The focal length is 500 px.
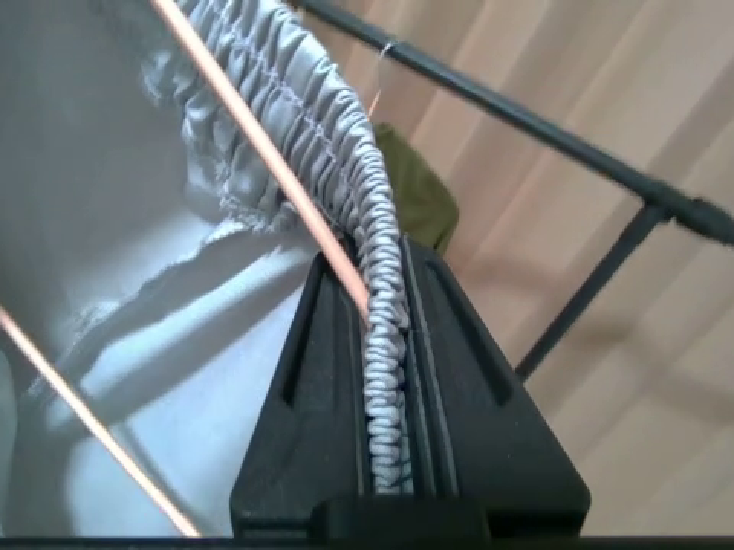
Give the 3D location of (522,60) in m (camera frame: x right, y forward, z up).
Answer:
(0.211, 0.687, 0.293)

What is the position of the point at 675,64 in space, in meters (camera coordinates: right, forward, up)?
(0.385, 0.639, 0.263)

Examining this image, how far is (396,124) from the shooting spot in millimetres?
780

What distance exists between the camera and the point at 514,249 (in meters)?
0.804

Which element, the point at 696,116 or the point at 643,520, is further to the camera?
the point at 643,520

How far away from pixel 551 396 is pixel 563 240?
28.8 centimetres

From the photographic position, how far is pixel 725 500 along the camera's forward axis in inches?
33.93

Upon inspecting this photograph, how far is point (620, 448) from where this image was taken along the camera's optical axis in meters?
0.883

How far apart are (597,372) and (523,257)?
232 millimetres

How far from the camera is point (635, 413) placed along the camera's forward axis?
849mm

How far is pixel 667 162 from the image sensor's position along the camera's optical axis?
68.6 cm

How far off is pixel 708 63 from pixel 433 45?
34.3 cm

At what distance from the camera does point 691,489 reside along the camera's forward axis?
2.861ft

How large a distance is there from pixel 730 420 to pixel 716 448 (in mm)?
57

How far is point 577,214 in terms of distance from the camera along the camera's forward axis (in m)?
0.749

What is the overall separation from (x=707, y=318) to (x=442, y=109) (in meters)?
0.498

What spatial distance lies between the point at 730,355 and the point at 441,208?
50.5 centimetres

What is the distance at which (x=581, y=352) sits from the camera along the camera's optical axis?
83.5cm

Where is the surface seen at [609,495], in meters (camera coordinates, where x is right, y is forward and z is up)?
(0.442, 0.930, -0.405)
